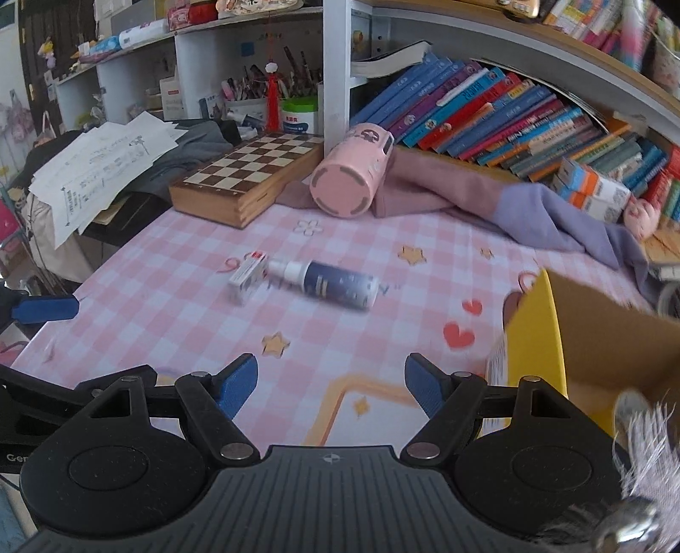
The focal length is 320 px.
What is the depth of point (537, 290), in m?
0.194
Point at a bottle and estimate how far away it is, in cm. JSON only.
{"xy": [350, 289], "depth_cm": 30.5}
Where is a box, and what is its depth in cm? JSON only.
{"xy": [593, 348], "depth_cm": 21.1}
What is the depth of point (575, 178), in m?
0.388
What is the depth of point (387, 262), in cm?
37.5
